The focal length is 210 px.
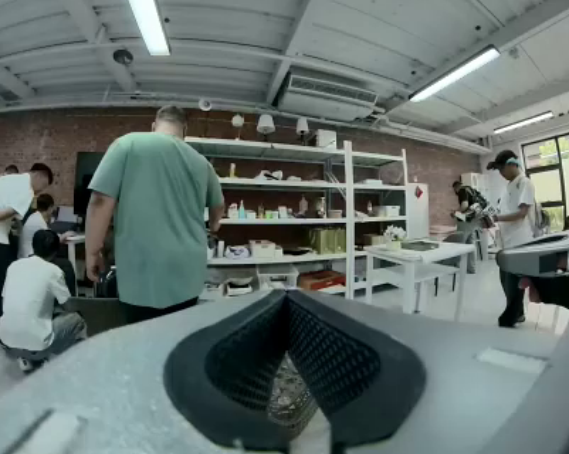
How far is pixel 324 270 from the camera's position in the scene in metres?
3.027

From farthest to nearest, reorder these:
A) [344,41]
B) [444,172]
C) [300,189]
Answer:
1. [444,172]
2. [300,189]
3. [344,41]

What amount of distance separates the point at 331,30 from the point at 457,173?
4.381 m

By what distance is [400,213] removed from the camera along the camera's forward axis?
2911 mm

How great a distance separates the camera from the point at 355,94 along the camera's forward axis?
7.606ft

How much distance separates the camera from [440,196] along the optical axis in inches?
151.24

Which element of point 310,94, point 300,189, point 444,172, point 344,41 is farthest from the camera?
point 444,172

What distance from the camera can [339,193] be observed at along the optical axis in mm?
3084

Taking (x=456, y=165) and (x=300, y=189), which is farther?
(x=456, y=165)

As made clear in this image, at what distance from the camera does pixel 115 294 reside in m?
0.911

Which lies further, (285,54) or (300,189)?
(300,189)

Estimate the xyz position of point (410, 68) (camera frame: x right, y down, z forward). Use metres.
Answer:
(1.592, -1.881, 1.971)

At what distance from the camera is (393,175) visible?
3404 mm

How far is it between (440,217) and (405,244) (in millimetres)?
3077

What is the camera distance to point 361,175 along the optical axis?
3.199 m

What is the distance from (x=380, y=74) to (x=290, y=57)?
1.307 m

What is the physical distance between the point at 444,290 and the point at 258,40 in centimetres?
380.4

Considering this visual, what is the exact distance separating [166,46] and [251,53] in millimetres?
790

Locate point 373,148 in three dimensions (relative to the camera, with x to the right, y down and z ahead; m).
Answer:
(1.528, -1.295, 3.310)

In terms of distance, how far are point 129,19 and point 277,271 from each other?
121.11 inches

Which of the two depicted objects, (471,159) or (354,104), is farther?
(471,159)

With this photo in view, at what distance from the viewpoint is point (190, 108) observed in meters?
2.486

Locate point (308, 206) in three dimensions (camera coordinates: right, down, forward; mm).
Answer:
(338, -284, 2982)
